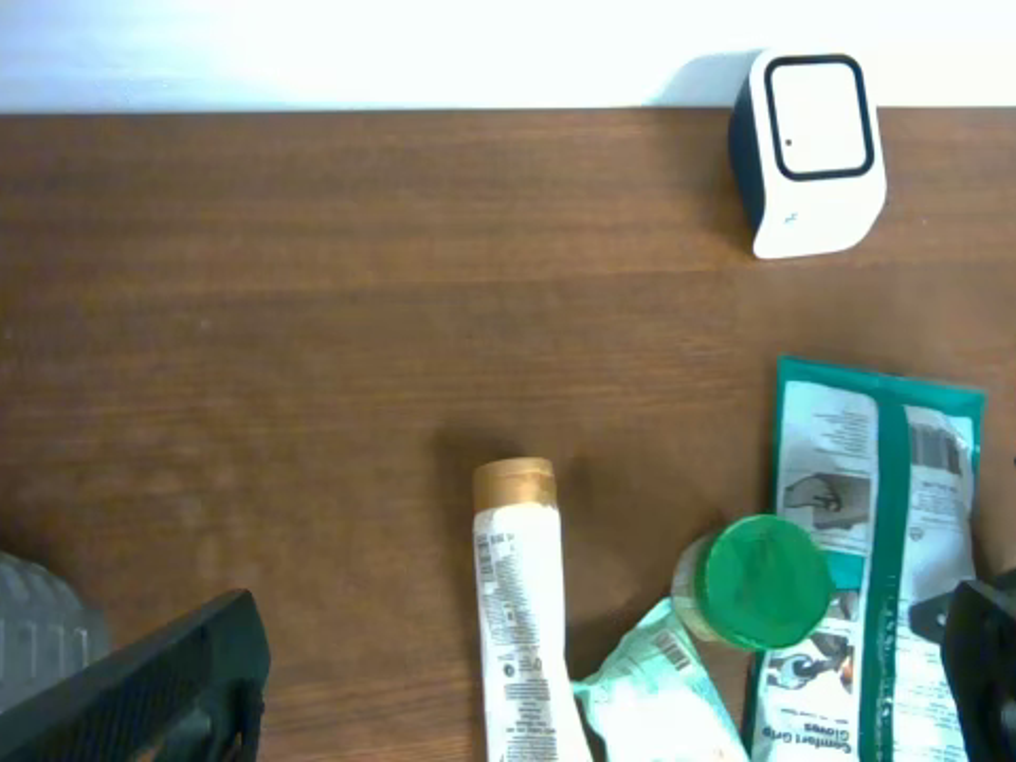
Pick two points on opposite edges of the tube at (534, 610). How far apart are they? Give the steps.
Physical span: about 4.8 cm
Edges: (478, 614), (565, 608)
Apparent span = sqrt((565 - 478)^2 + (614 - 608)^2) = 87 px
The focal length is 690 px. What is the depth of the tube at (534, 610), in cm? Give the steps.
Distance from the camera = focal length * physical span / apparent span = 690 * 4.8 / 87 = 38.1 cm
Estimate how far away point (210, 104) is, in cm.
49.5
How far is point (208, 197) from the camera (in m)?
0.473
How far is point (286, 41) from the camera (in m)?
0.454
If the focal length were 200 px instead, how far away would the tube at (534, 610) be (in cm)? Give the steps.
Distance from the camera = focal length * physical span / apparent span = 200 * 4.8 / 87 = 11.0 cm
